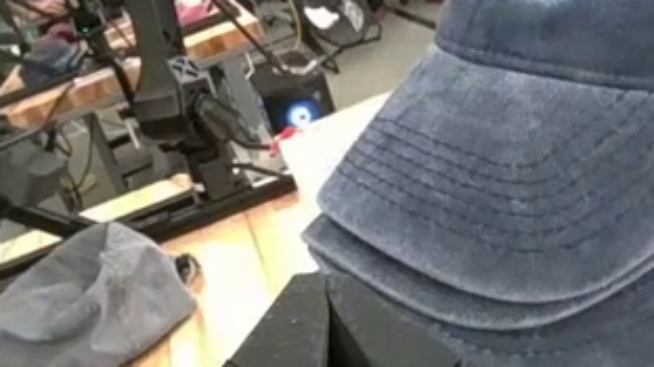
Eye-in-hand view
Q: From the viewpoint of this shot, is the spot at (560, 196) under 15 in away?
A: yes
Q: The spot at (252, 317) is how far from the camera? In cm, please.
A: About 58.7 cm from the camera.
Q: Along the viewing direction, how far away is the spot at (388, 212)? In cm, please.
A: Depth: 22.4 cm.
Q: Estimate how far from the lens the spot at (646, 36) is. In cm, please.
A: 21.1 cm from the camera.
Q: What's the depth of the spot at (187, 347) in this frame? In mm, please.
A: Depth: 577 mm.
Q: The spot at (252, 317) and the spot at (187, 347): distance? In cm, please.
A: About 6.1 cm apart.
